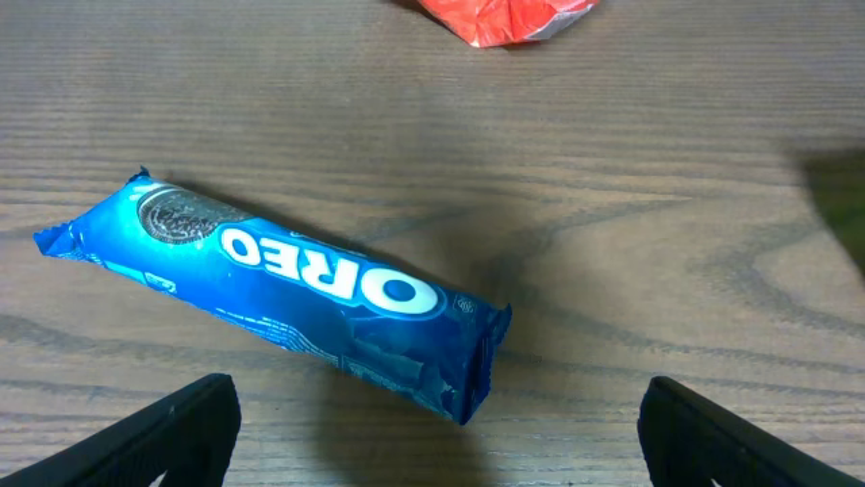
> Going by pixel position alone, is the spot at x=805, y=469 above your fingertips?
no
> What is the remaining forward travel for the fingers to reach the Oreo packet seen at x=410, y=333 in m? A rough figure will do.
0.06 meters
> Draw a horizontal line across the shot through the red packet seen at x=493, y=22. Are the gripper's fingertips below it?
yes
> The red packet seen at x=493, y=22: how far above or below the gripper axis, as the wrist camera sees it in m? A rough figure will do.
up 0.08 meters
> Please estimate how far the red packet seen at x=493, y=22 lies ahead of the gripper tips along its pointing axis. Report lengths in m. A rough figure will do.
0.20 meters
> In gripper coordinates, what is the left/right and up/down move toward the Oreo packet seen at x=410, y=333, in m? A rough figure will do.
left 0.01 meters, down 0.03 meters
